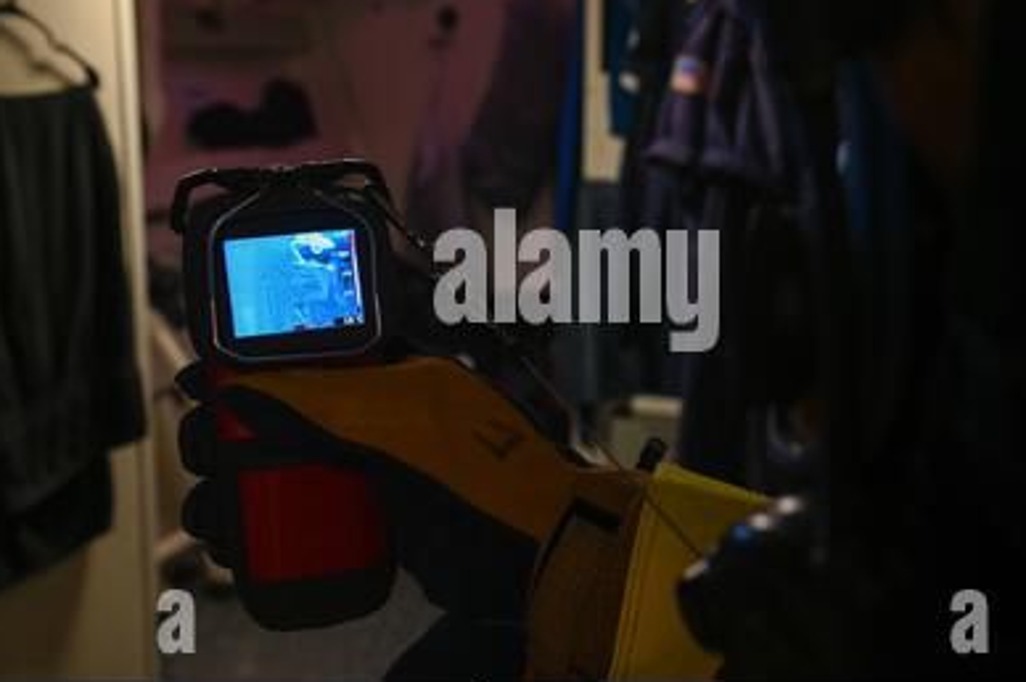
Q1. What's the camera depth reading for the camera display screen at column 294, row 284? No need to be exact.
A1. 0.90 m.

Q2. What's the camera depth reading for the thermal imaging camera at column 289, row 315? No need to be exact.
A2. 0.91 m.

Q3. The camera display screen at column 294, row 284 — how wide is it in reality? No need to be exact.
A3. 0.07 m.

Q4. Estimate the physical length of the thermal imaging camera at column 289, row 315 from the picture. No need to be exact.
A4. 0.27 m.

